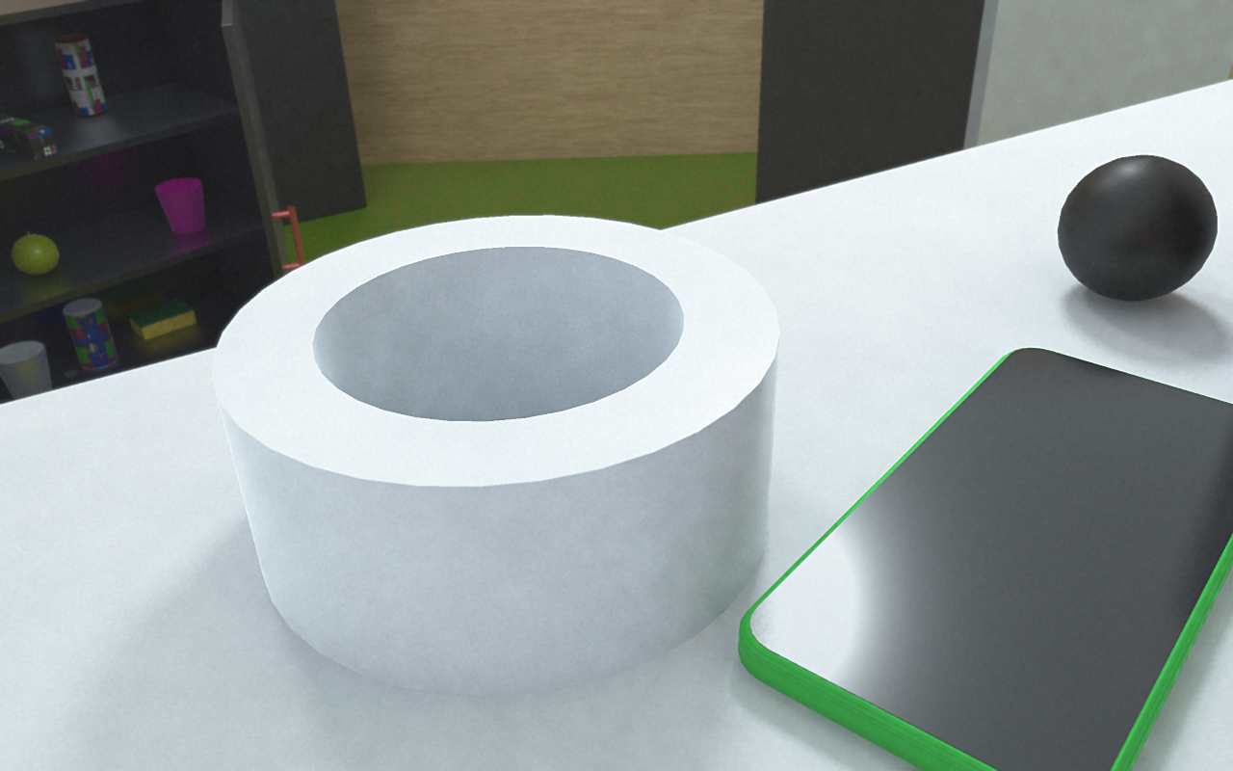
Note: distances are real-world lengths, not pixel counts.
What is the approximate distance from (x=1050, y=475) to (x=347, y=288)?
0.528ft

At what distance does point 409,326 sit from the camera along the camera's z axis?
0.833ft

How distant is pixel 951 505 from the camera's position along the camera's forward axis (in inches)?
9.02

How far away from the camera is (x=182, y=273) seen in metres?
2.233

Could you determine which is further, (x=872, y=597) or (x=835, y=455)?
(x=835, y=455)

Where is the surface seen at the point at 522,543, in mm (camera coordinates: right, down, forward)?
(-16, 26, 180)

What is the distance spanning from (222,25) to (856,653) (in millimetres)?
1530

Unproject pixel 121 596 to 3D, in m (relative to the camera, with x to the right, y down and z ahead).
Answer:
(-0.103, 0.044, 0.224)

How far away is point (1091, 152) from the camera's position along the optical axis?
1.437ft

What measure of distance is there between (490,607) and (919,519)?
95mm

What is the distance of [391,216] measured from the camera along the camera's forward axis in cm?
268.0

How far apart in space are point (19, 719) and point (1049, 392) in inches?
9.27

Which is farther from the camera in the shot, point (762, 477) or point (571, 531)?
point (762, 477)

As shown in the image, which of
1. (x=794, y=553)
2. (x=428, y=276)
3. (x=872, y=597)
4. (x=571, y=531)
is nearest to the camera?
(x=571, y=531)

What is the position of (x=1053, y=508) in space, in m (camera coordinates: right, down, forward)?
(0.093, 0.026, 0.227)

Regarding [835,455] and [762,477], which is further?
[835,455]

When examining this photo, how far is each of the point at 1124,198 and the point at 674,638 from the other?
19.2cm

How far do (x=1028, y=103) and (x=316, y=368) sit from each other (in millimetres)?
2233

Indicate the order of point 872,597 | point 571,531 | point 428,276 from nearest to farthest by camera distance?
point 571,531
point 872,597
point 428,276

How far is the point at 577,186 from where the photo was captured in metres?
2.823

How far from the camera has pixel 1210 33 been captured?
2.381 metres

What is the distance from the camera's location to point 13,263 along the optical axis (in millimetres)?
1910

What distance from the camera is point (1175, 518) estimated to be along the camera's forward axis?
22.3 cm
